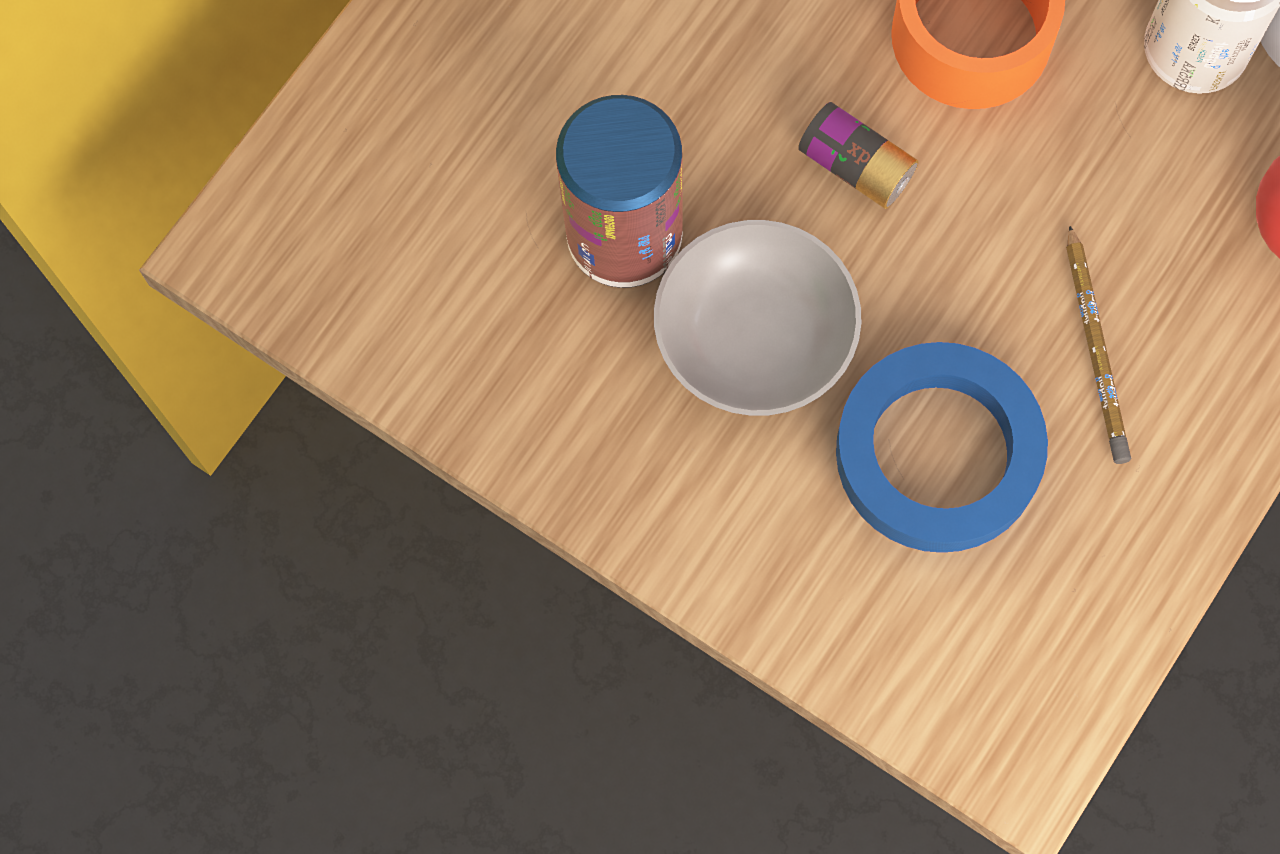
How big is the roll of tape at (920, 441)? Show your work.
Physical size ~ 11.3 cm
Edge pixels: (840, 422), (1043, 472)
Size in pixels = sqrt((1043 - 840)**2 + (472 - 422)**2) = 209 px
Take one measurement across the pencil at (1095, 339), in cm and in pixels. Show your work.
Physical size ~ 14.1 cm
Edge pixels: (1070, 226), (1123, 463)
Size in pixels = sqrt((1123 - 1070)**2 + (463 - 226)**2) = 243 px
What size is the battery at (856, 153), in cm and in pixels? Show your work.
Physical size ~ 6.5 cm
Edge pixels: (810, 123), (904, 186)
Size in pixels = sqrt((904 - 810)**2 + (186 - 123)**2) = 113 px
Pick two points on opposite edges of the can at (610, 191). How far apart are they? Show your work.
Physical size ~ 6.4 cm
Edge pixels: (560, 191), (681, 191)
Size in pixels = 681 - 560 = 121 px
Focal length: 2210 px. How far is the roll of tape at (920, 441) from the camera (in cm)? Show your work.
Depth = focal length * physical size / size in pixels = 2210 * 11.3 / 209 = 119.5 cm
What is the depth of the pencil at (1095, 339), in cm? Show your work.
Depth = focal length * physical size / size in pixels = 2210 * 14.1 / 243 = 128.2 cm
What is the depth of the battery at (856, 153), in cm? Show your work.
Depth = focal length * physical size / size in pixels = 2210 * 6.5 / 113 = 127.1 cm
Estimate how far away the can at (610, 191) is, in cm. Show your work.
Depth = focal length * physical size / size in pixels = 2210 * 6.4 / 121 = 116.9 cm
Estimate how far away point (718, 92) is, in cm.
128.9
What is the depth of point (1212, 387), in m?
1.232
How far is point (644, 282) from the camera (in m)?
1.249
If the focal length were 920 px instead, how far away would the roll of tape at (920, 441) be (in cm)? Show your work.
Depth = focal length * physical size / size in pixels = 920 * 11.3 / 209 = 49.7 cm
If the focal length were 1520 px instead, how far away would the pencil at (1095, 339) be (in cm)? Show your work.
Depth = focal length * physical size / size in pixels = 1520 * 14.1 / 243 = 88.2 cm
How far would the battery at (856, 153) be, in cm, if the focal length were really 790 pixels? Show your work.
Depth = focal length * physical size / size in pixels = 790 * 6.5 / 113 = 45.4 cm
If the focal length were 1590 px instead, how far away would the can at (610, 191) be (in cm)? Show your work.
Depth = focal length * physical size / size in pixels = 1590 * 6.4 / 121 = 84.1 cm
